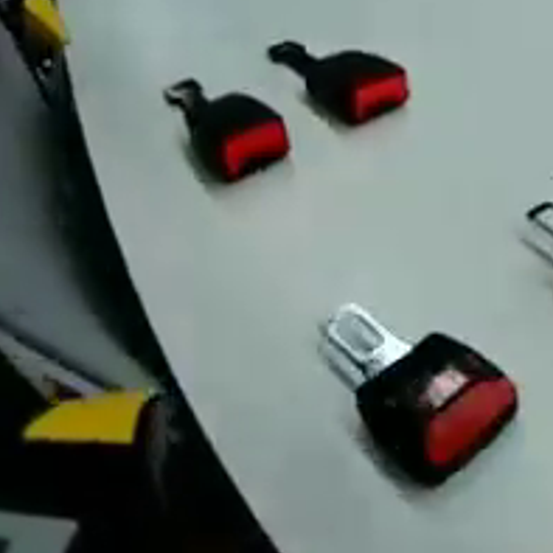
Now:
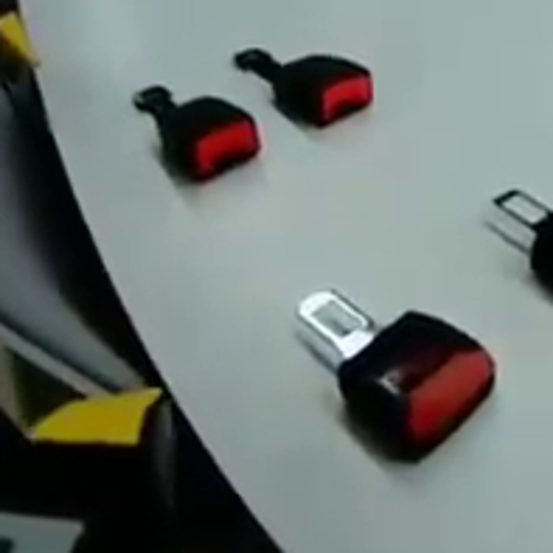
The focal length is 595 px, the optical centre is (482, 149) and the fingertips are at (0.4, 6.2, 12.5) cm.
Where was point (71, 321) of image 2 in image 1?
[97, 329]
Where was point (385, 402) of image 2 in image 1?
[405, 426]
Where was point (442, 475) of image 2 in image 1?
[459, 499]
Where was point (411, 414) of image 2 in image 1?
[430, 439]
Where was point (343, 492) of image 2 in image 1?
[359, 515]
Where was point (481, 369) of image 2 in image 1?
[503, 396]
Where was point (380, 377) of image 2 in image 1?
[400, 400]
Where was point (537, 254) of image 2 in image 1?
out of view
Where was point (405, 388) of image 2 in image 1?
[425, 413]
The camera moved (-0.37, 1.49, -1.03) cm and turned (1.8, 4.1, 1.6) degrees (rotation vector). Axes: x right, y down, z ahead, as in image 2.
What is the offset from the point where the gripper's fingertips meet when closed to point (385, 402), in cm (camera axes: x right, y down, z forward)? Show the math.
In image 1: (405, 426)
Lens distortion: too large to triangulate
Depth by eye ≈ 20.2 cm
Right of the camera ≈ -3.5 cm
Down from the camera ≈ 9.3 cm
Offset = (right, down, depth) - fingertips = (-3.5, 9.3, 20.2) - (0.4, 6.2, 12.5) = (-3.9, 3.1, 7.7) cm
Between the fingers? no
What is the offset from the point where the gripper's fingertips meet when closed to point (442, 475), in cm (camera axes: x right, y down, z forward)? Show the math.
In image 1: (459, 499)
Lens distortion: too large to triangulate
Depth by eye ≈ 19.9 cm
Right of the camera ≈ -1.5 cm
Down from the camera ≈ 12.3 cm
Offset = (right, down, depth) - fingertips = (-1.5, 12.3, 19.9) - (0.4, 6.2, 12.5) = (-1.9, 6.1, 7.4) cm
Between the fingers? no
